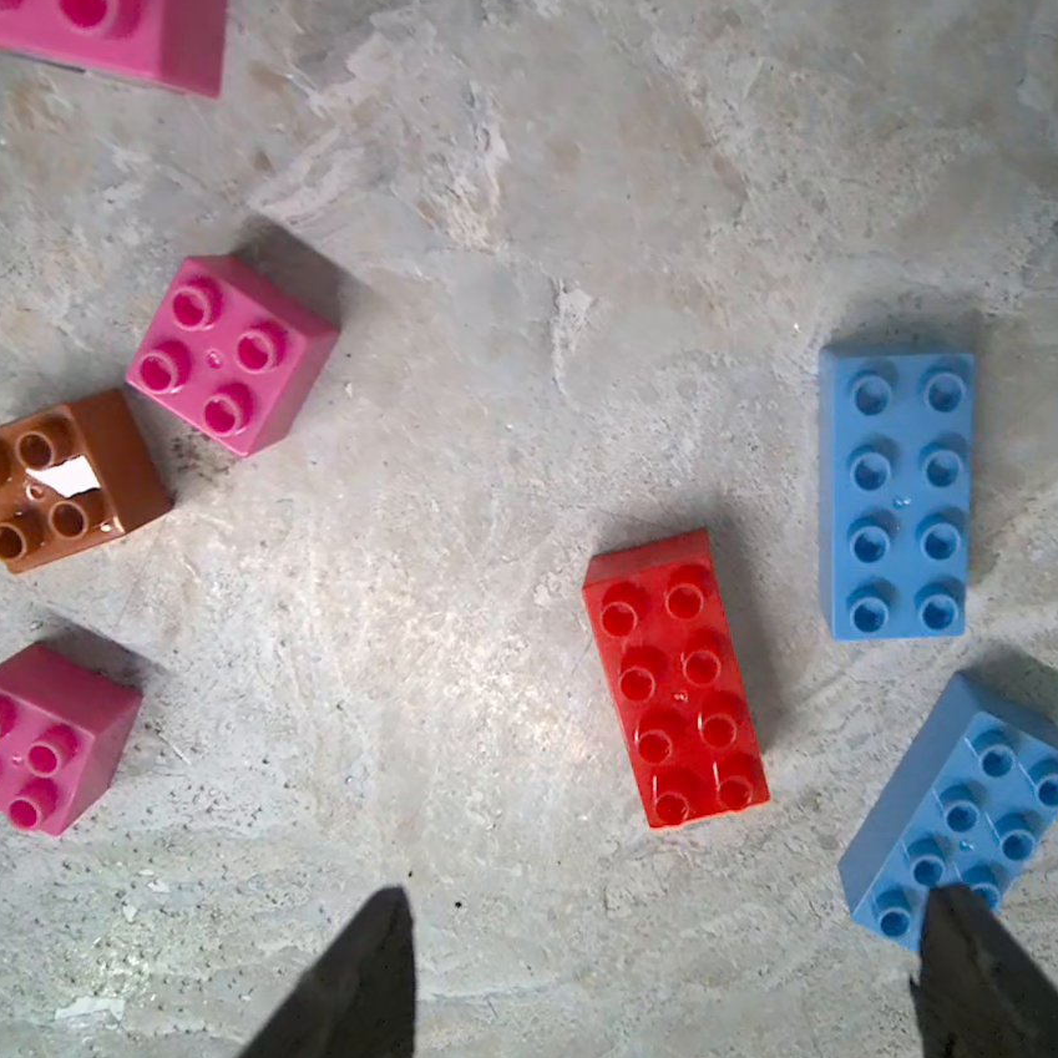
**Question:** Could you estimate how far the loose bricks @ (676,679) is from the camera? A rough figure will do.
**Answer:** 20cm.

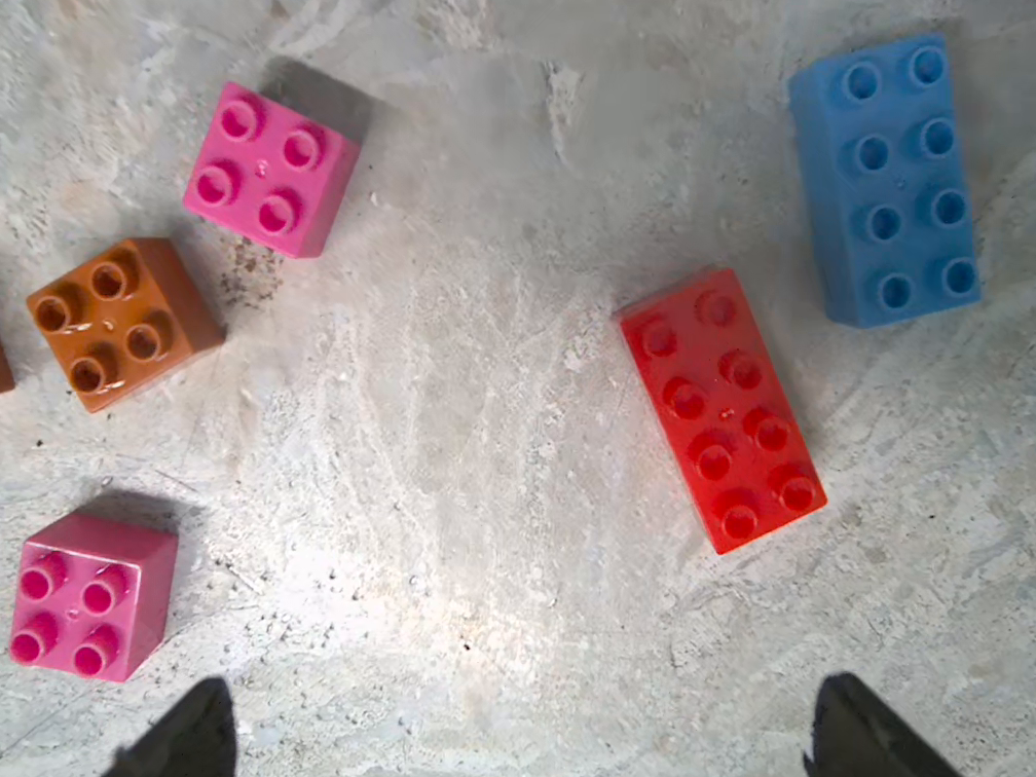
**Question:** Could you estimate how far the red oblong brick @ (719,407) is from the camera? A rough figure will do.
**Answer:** 18cm.

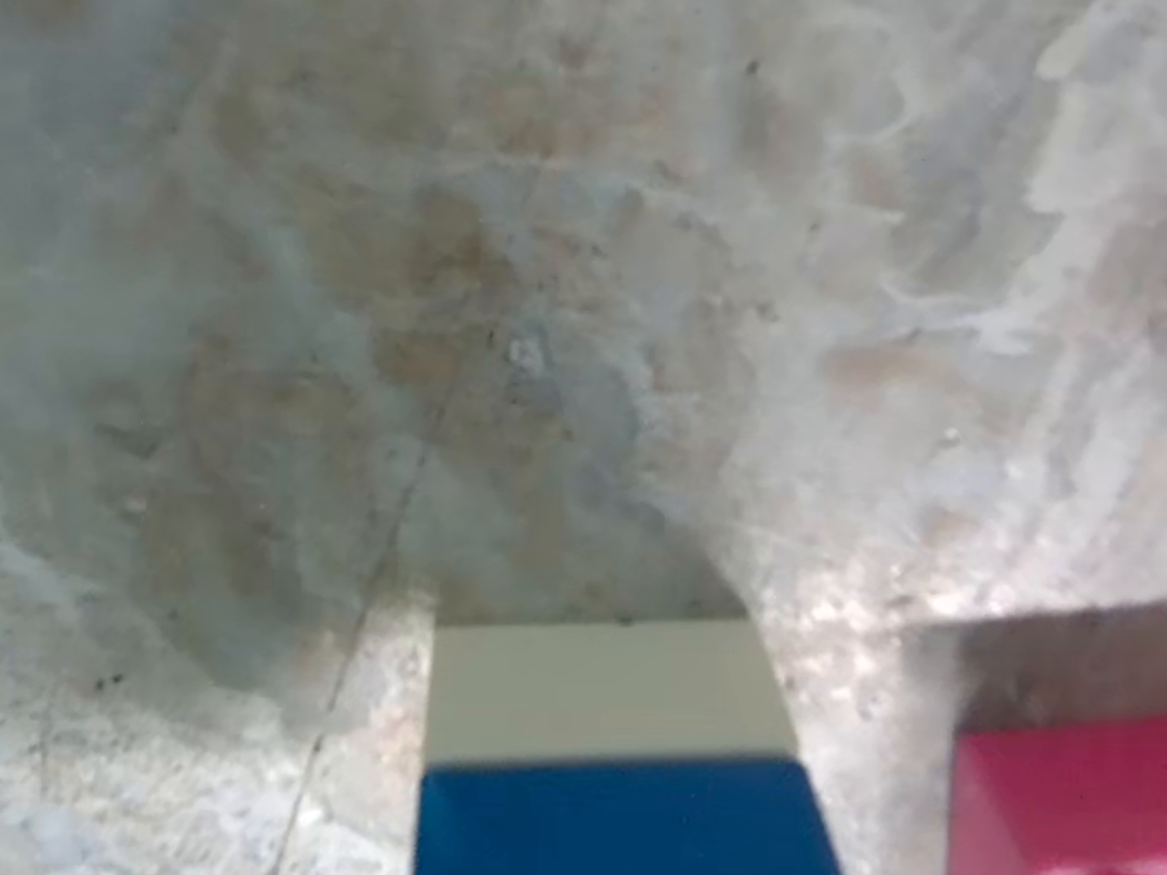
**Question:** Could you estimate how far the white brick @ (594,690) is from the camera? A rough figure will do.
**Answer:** 10cm.

